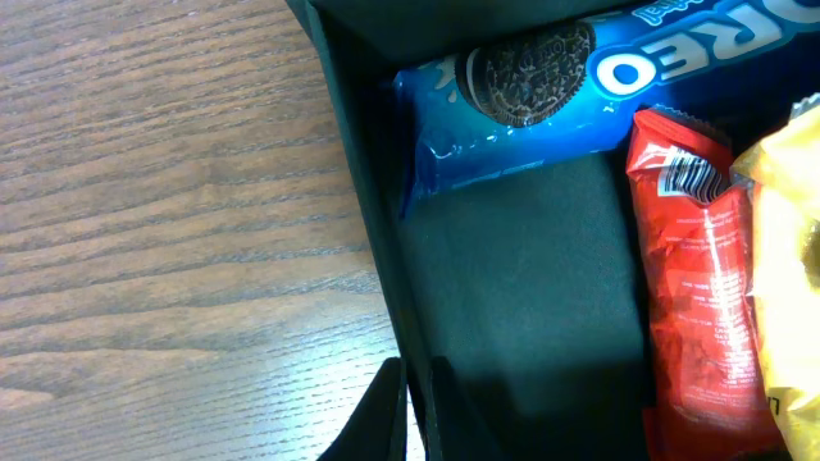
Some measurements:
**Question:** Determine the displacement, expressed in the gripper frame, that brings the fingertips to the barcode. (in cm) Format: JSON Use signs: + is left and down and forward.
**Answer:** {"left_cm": -8.5, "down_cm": -3.1, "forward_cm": 4.9}

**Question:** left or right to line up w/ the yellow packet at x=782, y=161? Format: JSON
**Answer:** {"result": "right"}

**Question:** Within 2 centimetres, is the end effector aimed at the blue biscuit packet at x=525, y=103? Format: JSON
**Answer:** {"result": false}

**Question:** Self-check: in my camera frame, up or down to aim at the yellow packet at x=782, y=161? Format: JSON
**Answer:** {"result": "up"}

